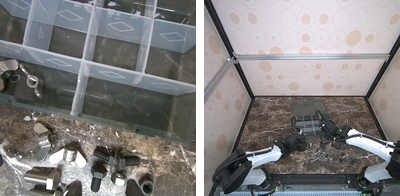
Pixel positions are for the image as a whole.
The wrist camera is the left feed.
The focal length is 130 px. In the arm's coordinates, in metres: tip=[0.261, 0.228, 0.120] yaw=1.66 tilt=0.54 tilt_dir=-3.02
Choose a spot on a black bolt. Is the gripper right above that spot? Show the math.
Black bolt: at (97, 178)
Where the gripper would land: (106, 155)
Gap right in the picture ≈ -0.013 m
Gap up in the picture ≈ -0.030 m
Picture right, in the arm's axes = (cos(yaw), sin(yaw)) = (cos(1.66), sin(1.66)) = (-0.089, 0.996)
Picture up, in the arm's axes = (-sin(yaw), cos(yaw)) = (-0.996, -0.089)
Move = gap right × picture right + gap up × picture up = -0.013 × (-0.089, 0.996) + (-0.030) × (-0.996, -0.089) = (0.031, -0.010) m
Target = tip + move = (0.261, 0.228) + (0.031, -0.010) = (0.292, 0.218) m
Distance to move = √(0.031² + (-0.010)²) = 0.033 m
Lined up (within 0.02 m)? 0.033 ≥ 0.02, so no
